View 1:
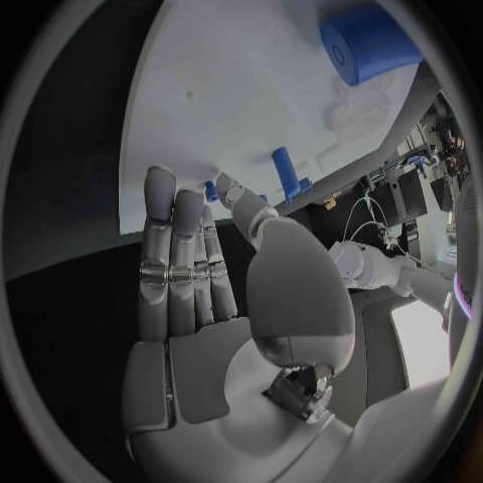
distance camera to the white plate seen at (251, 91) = 2.5 in
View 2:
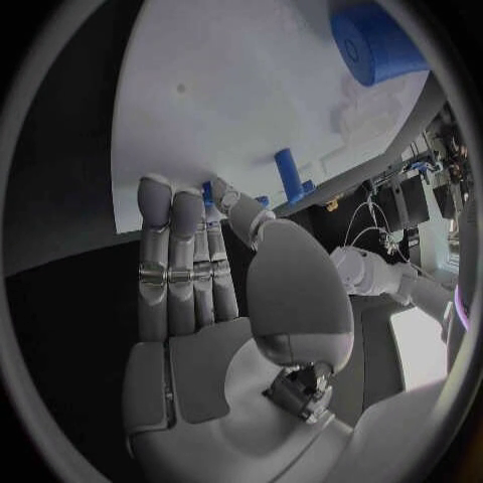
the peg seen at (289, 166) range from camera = 4.3 in
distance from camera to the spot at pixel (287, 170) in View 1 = 4.6 in
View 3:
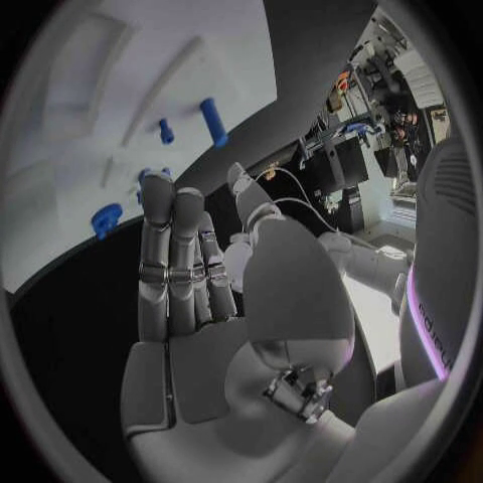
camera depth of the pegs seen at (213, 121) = 4.4 in
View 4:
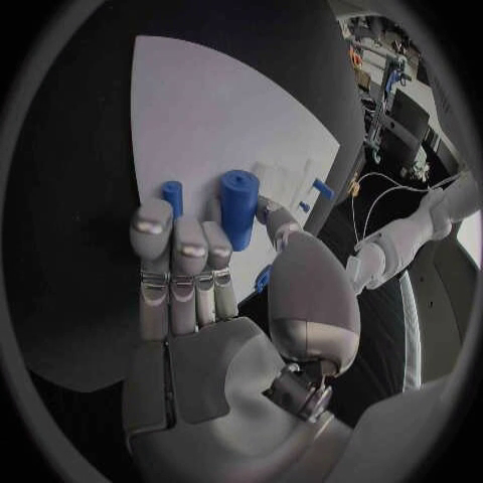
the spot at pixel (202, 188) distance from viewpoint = 4.3 in
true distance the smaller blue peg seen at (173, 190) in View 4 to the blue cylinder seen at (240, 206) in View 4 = 2.2 in
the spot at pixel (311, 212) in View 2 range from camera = 108.5 in
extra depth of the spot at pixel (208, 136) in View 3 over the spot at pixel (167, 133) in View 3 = 3.4 in
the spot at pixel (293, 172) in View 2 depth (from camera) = 4.2 in
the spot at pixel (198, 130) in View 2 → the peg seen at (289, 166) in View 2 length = 3.1 in
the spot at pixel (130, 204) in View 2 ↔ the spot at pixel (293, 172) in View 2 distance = 6.2 in
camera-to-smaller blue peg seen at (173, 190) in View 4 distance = 3.1 in
